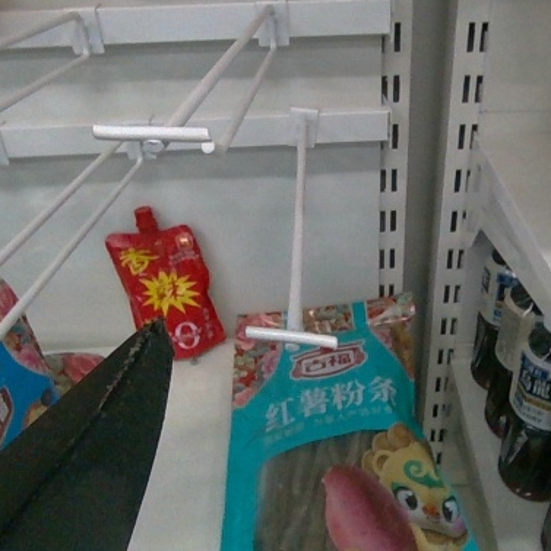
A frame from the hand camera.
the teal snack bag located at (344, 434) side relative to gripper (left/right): left
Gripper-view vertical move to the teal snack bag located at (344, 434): down
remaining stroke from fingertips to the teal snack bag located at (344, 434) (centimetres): 26.2
